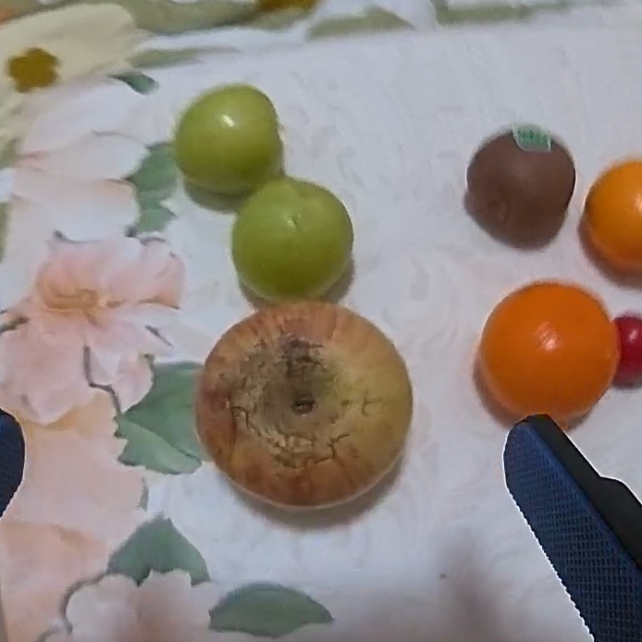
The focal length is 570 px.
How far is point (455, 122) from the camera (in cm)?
31.4
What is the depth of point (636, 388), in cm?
21.3
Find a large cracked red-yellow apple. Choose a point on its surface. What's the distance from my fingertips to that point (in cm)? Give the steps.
Where the fingertips would meet: at (266, 401), depth ≈ 13.1 cm
Large cracked red-yellow apple: at (304, 405), depth ≈ 16.9 cm
Ahead = object depth − fingertip depth = 16.9 − 13.1 = 3.8 cm
Right of the fingertips ≈ 1.1 cm
Down from the fingertips ≈ 1.2 cm
Straight-line distance = √(ahead² + right² + down²) = √(3.8² + 1.1² + 1.2²) = 4.1 cm
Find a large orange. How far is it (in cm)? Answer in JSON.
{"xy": [550, 347], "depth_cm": 18.7}
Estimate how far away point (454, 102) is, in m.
0.324
